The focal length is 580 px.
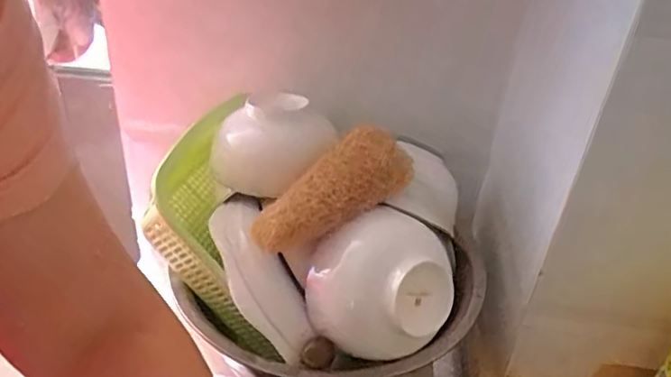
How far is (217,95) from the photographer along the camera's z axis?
2.180ft

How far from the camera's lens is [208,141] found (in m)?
0.55

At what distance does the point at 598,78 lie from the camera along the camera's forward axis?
1.589 feet

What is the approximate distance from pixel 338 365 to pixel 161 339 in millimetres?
143

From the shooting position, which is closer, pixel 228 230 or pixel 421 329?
pixel 421 329

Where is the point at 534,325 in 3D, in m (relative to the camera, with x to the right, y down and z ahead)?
(0.170, 0.117, 0.499)

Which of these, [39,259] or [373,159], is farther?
[373,159]

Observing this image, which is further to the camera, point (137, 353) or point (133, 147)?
point (133, 147)

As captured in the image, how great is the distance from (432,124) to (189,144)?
0.38m

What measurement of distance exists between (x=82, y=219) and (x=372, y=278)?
0.21m

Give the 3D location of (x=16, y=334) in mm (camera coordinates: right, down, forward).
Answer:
(-196, 90, 359)

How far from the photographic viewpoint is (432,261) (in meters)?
0.45

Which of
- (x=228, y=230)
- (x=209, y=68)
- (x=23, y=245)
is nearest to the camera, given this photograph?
(x=23, y=245)

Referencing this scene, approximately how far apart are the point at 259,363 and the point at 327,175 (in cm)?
15.5

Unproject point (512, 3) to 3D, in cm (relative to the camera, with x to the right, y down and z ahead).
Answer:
(16.3, -17.1, 53.7)

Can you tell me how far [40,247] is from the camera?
1.166 ft

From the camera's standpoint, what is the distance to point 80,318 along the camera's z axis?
0.37 meters

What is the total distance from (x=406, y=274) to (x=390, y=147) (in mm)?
111

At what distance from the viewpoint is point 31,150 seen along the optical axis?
0.915ft

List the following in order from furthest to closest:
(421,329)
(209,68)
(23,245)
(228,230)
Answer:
(209,68) > (228,230) > (421,329) > (23,245)

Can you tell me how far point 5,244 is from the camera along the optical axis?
1.139 ft

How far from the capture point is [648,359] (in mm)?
493

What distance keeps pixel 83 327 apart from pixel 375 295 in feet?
0.68
